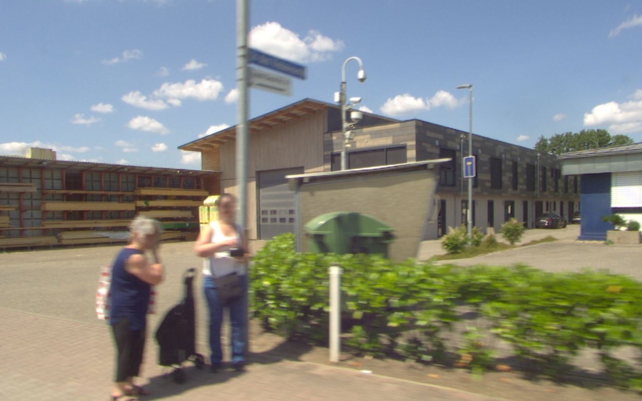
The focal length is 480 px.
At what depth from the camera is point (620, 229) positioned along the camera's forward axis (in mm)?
17807

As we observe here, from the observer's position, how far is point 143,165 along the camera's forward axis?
37.1m

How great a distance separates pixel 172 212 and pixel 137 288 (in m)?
38.7

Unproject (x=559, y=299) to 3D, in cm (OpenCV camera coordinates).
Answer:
(191, 76, 381)

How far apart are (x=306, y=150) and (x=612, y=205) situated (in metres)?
21.9

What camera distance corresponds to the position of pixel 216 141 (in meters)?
41.8

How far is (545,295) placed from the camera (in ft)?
12.5

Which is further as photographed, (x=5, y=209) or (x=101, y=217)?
(x=101, y=217)

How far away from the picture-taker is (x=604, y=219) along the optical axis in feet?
58.6

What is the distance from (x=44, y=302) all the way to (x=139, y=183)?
33495 mm

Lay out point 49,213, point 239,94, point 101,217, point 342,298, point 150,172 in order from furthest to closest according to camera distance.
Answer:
point 150,172, point 101,217, point 49,213, point 342,298, point 239,94

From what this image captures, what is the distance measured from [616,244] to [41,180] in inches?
1377

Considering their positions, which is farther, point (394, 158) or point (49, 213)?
point (49, 213)

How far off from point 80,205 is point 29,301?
29.5 meters

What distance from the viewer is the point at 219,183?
141 ft

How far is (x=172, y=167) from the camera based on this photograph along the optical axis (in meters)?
46.6

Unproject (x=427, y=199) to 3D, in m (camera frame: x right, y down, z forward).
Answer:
(1.63, -0.02, 7.35)

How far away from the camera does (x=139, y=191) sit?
3858cm

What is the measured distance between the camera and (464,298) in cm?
444

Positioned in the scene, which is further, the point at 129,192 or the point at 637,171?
the point at 129,192

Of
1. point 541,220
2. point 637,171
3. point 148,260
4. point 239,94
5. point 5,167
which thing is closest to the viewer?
point 148,260

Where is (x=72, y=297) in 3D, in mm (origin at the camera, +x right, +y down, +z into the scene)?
(-4430, 1656, 8458)

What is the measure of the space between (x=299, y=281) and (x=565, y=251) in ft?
45.7
